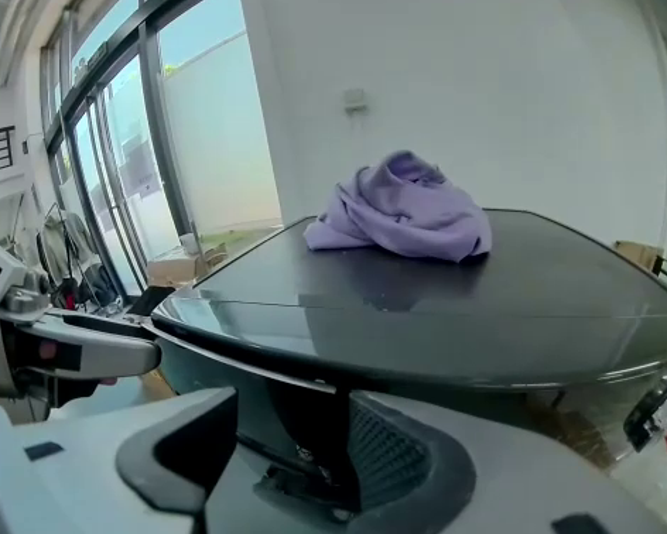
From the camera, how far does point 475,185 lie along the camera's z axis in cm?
74.8

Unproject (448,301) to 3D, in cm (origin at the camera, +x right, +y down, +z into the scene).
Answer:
(8.0, 2.2, 14.1)

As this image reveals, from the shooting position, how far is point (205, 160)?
113.7 centimetres

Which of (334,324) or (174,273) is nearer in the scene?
(334,324)

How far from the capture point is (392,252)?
9.52 inches

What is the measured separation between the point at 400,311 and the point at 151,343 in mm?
179

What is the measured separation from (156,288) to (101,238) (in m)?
1.74

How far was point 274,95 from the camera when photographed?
0.71 meters

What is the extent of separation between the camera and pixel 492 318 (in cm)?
11.8

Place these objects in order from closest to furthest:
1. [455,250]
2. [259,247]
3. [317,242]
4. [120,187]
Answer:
[455,250], [317,242], [259,247], [120,187]

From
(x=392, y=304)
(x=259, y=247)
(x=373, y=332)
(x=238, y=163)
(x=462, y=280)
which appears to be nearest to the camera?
(x=373, y=332)

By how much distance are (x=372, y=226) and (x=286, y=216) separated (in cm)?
73.9

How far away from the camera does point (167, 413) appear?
5.5 centimetres

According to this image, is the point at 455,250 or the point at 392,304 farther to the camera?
the point at 455,250

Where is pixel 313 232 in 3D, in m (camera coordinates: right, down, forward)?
(-0.027, -0.048, 0.291)

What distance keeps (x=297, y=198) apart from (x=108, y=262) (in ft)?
8.35

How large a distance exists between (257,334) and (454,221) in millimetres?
200

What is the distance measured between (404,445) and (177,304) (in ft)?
0.71

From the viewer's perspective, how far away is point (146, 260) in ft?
5.14

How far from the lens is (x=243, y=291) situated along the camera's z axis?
0.19 meters

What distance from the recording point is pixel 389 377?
0.304 ft

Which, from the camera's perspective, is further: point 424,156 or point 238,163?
point 238,163

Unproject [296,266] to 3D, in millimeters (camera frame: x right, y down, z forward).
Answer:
(-41, -1, 235)
